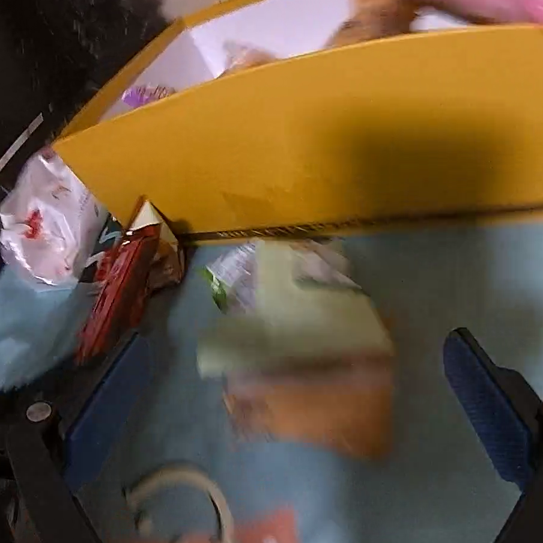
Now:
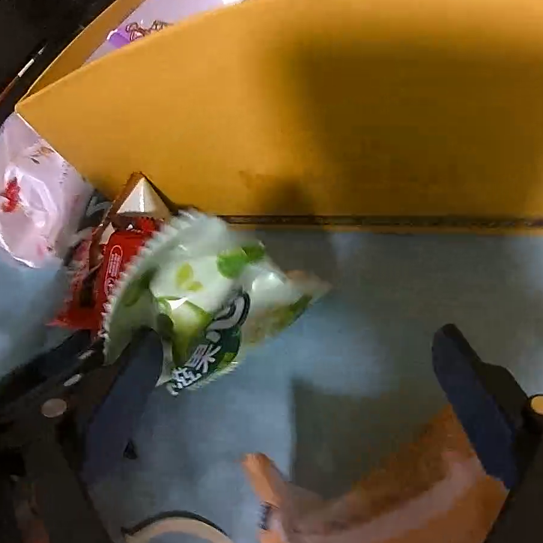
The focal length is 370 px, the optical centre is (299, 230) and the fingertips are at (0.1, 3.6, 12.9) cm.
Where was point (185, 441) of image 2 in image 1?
[184, 399]
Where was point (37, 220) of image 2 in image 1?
[56, 245]
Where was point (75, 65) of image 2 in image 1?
[94, 120]
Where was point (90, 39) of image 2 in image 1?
[105, 99]
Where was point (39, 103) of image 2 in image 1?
[68, 148]
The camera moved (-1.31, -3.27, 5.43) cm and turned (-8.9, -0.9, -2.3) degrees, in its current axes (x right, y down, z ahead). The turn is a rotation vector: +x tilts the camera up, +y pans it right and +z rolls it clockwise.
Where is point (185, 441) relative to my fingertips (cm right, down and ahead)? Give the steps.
Match in image 1: (184, 399)
Lens distortion: too large to triangulate
Depth ~ 14.9 cm
Right of the camera ~ -5.4 cm
Down from the camera ~ 10.0 cm
Offset = (right, down, depth) - fingertips = (-5.4, 10.0, 14.9) - (0.1, 3.6, 12.9) = (-5.5, 6.4, 2.0) cm
Between the fingers? no
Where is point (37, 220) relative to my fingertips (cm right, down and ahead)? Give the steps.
Match in image 1: (56, 245)
Lens distortion: too large to triangulate
Depth ~ 24.8 cm
Right of the camera ~ -21.5 cm
Down from the camera ~ -0.8 cm
Offset = (right, down, depth) - fingertips = (-21.5, -0.8, 24.8) - (0.1, 3.6, 12.9) = (-21.6, -4.4, 11.9) cm
Between the fingers? no
